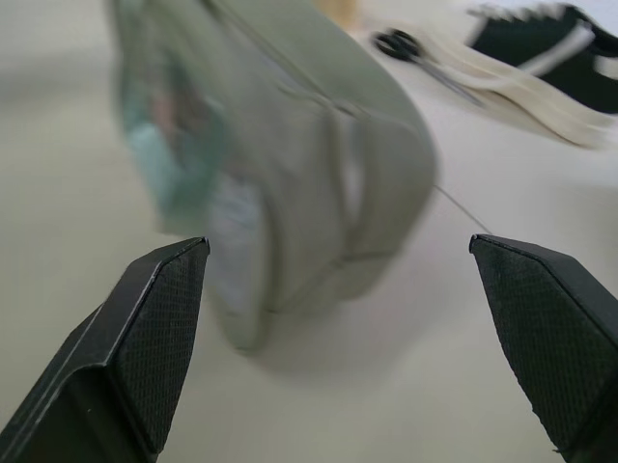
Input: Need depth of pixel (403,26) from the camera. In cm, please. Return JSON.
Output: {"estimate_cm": 48.8}
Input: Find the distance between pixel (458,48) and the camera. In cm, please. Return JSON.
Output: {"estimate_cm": 44.4}
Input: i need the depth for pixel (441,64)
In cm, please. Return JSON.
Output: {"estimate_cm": 46.2}
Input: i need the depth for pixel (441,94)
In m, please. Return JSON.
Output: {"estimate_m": 0.445}
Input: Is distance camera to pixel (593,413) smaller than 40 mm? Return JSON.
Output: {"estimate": false}
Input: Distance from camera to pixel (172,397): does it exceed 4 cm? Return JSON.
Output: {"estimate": true}
